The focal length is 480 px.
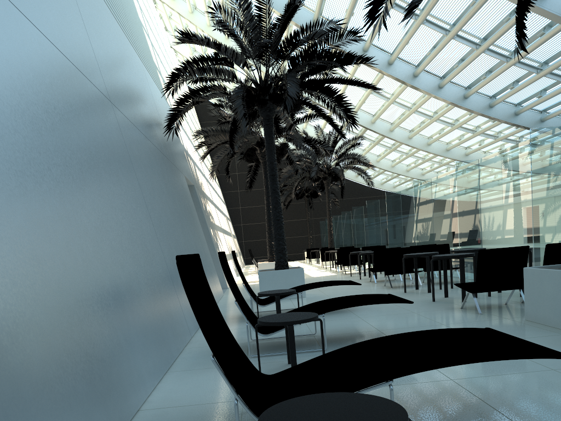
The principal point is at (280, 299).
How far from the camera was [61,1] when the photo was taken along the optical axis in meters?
5.29

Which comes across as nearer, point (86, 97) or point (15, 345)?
point (15, 345)

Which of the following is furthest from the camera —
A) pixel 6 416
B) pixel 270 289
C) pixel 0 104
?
pixel 270 289

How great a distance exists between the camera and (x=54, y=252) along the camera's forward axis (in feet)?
10.0

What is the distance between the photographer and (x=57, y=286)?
294 centimetres

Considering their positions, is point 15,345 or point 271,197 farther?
point 271,197

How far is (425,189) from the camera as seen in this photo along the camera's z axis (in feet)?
43.1

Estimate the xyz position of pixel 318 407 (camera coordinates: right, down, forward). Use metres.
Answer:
(0.15, 0.43, 1.88)

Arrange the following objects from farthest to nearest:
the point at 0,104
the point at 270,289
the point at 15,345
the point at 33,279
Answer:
1. the point at 270,289
2. the point at 0,104
3. the point at 33,279
4. the point at 15,345

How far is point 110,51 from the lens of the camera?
24.4ft

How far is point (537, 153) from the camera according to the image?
7512mm

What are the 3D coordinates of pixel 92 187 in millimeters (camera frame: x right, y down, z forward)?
(-1686, -1008, 4291)

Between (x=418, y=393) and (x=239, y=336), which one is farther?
(x=239, y=336)

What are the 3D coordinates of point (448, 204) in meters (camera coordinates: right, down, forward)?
(4.26, -2.40, 12.12)

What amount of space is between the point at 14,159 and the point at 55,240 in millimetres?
536

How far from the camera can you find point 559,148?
24.7 feet

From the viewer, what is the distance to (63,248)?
321cm

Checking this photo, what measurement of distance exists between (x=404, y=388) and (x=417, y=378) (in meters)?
0.29

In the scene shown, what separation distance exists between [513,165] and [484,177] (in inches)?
46.6

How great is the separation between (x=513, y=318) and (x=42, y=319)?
5.44m

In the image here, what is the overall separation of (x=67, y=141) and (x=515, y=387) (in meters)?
4.03

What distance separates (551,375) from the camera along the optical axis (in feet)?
12.0

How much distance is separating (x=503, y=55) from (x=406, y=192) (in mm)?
4542
